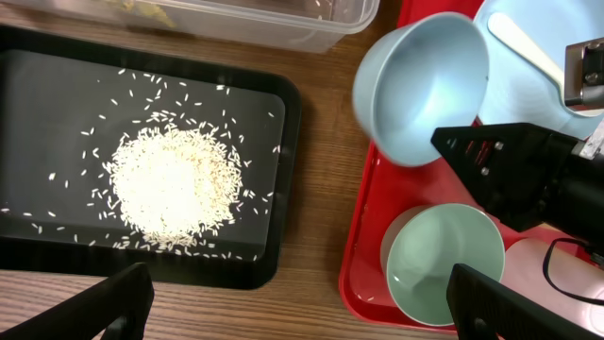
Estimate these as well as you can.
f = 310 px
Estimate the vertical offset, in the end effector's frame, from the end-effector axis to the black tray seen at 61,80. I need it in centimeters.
2.7 centimeters up
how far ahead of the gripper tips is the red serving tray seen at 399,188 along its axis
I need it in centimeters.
20.8 centimeters
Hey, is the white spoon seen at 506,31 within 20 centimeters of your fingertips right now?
No
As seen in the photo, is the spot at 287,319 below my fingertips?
Yes
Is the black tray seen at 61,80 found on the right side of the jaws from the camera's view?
No
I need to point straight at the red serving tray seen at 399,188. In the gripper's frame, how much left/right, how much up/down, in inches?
4.0 inches to the right, 3.3 inches down
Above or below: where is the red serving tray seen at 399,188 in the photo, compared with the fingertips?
Above
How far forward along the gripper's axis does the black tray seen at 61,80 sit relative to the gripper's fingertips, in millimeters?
200 millimeters
